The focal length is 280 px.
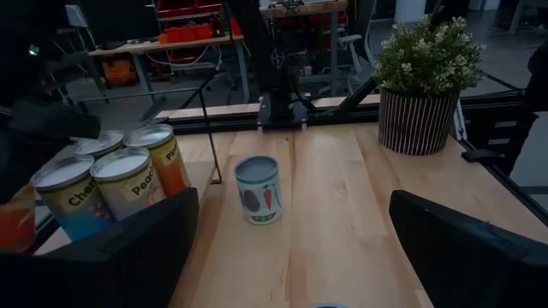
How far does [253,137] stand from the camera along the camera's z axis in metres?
0.680

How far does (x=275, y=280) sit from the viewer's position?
1.114ft

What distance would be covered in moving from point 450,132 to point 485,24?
20.776 feet

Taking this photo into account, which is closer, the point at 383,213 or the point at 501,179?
the point at 383,213

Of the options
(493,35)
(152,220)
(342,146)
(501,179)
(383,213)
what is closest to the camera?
(152,220)

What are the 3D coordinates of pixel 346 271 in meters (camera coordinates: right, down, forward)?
(0.087, 0.142, 0.340)

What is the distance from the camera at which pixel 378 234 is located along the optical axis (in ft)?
1.260

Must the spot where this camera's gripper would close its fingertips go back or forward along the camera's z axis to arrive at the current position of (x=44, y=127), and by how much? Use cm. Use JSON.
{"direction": "forward", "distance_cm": 10.7}

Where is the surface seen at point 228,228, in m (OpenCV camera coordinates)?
(-0.073, 0.109, 0.421)

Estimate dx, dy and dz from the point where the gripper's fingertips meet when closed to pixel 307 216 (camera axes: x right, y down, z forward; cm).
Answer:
(3.9, 7.4, 31.9)

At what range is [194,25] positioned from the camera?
10.202 ft

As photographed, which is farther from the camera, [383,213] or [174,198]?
[383,213]

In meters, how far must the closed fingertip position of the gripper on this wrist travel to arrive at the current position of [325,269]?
0.271

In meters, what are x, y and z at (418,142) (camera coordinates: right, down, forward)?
(0.272, -0.027, 0.527)

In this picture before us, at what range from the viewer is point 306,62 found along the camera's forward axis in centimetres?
327.9

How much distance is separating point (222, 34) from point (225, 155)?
9.563 ft

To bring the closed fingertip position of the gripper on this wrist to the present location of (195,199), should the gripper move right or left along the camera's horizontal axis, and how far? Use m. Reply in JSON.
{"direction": "left", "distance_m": 0.040}

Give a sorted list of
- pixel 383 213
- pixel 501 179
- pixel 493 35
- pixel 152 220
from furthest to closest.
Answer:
pixel 493 35
pixel 501 179
pixel 383 213
pixel 152 220

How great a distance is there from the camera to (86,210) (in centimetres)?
32.0

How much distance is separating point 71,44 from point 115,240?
4606mm

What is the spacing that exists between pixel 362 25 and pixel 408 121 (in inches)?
122.86

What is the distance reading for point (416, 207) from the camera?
9.1cm

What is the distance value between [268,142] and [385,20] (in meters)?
5.912

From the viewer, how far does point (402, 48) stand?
18.87 inches

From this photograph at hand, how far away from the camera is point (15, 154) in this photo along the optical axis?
0.232 metres

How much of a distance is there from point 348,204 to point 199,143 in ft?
1.318

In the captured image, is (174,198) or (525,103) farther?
(525,103)
